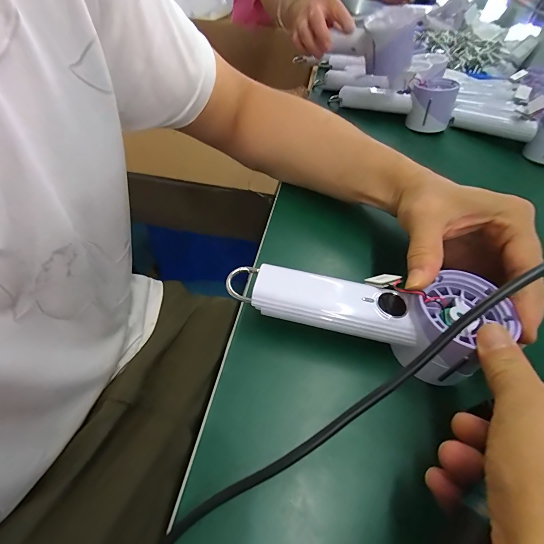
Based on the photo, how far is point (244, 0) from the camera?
3.041 feet

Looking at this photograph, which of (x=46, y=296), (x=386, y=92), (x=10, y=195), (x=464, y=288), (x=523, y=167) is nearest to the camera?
(x=10, y=195)

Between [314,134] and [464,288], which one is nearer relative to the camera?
[464,288]

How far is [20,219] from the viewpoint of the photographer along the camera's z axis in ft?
0.673

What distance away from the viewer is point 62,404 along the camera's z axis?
10.11 inches

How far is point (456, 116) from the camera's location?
19.89 inches

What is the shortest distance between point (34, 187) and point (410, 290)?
26.3 centimetres

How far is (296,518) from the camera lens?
0.619 ft

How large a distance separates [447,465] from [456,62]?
78.6 centimetres

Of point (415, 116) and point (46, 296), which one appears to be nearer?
point (46, 296)

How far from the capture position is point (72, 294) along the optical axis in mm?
262

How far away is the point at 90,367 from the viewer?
290mm

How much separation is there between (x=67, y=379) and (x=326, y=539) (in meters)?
0.231

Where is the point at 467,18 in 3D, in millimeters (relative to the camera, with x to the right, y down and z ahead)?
(504, -653, 803)

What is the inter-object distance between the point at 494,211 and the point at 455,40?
2.376 feet

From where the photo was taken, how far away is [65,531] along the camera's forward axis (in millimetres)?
280

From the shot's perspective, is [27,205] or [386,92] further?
[386,92]

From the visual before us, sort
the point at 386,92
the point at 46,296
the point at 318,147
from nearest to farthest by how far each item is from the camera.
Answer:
the point at 46,296
the point at 318,147
the point at 386,92

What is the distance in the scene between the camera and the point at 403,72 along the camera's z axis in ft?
1.618

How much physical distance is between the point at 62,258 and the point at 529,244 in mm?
339

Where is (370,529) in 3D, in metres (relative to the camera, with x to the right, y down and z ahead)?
(0.058, 0.152, 0.182)

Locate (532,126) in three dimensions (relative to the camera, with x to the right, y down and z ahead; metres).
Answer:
(0.367, -0.205, 0.438)

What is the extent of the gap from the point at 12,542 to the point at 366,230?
1.508ft
